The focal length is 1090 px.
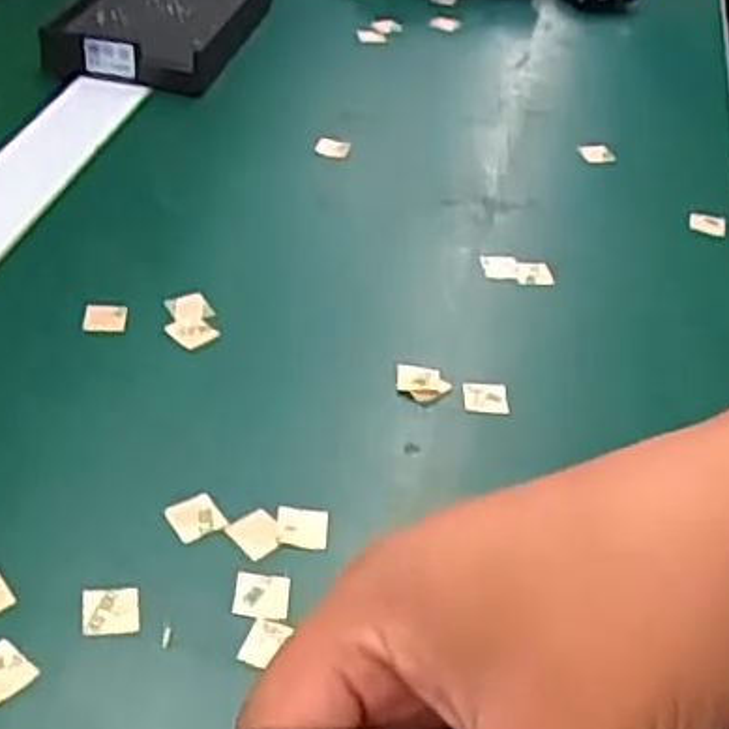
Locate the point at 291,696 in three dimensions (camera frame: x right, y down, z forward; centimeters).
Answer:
(-1.6, 7.1, 23.2)

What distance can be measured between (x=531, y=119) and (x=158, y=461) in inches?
12.44

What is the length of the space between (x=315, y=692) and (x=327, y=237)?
0.26 m

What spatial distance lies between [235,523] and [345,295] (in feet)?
0.42

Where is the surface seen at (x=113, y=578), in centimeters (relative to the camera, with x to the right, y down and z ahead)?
(-7.3, 6.2, 31.1)

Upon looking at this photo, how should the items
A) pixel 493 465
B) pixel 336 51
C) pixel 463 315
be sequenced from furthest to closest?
pixel 336 51, pixel 463 315, pixel 493 465

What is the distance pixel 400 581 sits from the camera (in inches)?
9.19

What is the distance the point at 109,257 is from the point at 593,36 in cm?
38.5

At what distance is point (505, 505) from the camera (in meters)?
0.24

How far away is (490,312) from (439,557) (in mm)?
217

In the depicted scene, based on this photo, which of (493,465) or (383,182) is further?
(383,182)

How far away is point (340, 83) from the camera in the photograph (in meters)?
0.59

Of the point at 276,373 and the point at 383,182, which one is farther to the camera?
the point at 383,182

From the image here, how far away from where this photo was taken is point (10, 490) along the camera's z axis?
0.33 meters

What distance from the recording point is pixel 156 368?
38.8 cm

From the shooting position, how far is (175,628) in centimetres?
30.0

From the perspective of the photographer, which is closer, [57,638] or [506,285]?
[57,638]

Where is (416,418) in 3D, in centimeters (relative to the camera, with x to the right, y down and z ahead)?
(1.8, 1.9, 38.1)

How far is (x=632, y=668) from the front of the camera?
213 millimetres

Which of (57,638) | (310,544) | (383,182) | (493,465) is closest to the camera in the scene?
(57,638)

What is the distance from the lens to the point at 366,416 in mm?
378

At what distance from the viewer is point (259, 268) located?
17.16 inches

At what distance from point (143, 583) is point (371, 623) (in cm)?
10.2
